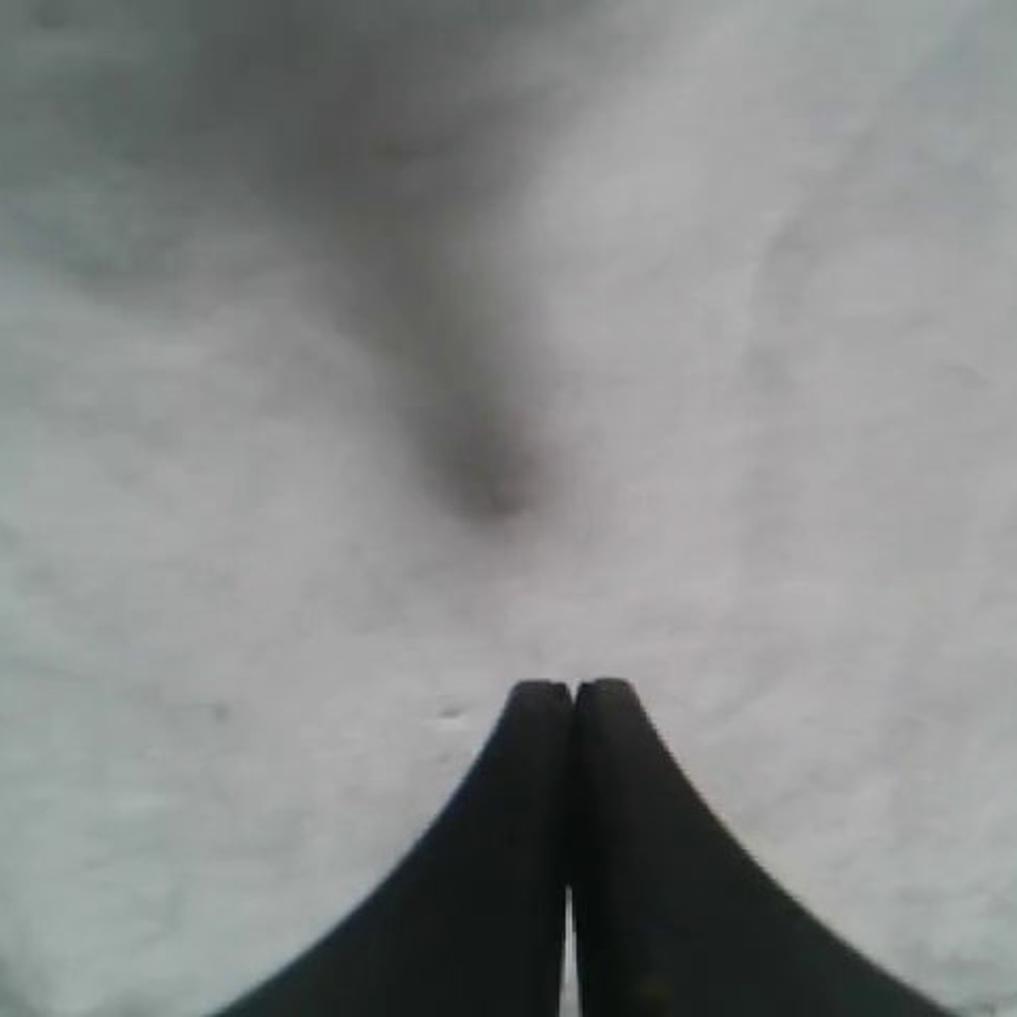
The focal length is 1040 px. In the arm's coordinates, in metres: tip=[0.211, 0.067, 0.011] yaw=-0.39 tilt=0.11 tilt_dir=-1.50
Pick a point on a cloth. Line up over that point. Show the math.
Cloth: at (768, 361)
Spot straight below the gripper: (554, 639)
Error right in the image ≈ 0.025 m
Error up in the image ≈ 0.038 m
Image right, in the arm's axes = (cos(yaw), sin(yaw)) = (cos(-0.39), sin(-0.39)) = (0.925, -0.380)
Image up, in the arm's axes = (-sin(yaw), cos(yaw)) = (0.380, 0.925)
Move = error right · image right + error up · image up = 0.025 · (0.925, -0.380) + 0.038 · (0.380, 0.925) = (0.038, 0.026) m
Goal = tip + move = (0.211, 0.067) + (0.038, 0.026) = (0.249, 0.093) m
Distance to move = √(0.038² + 0.026²) = 0.046 m
Lined up to begin with (within 0.02 m)? 0.046 ≥ 0.02, so no
